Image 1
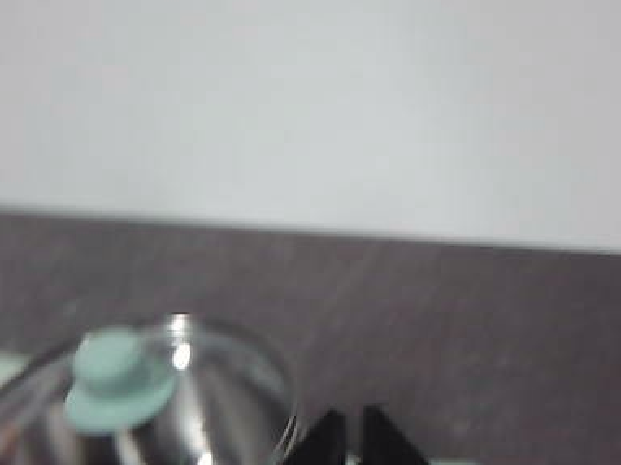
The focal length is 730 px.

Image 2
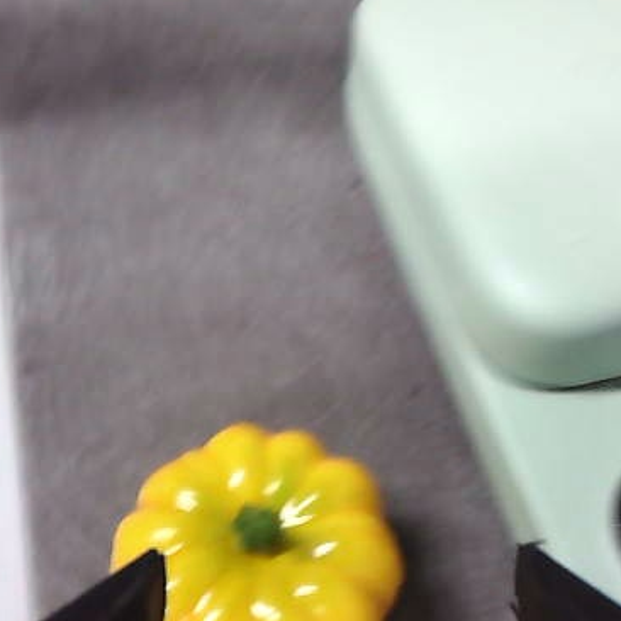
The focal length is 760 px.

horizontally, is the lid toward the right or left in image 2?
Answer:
Right
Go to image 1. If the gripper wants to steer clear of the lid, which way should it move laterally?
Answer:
Right
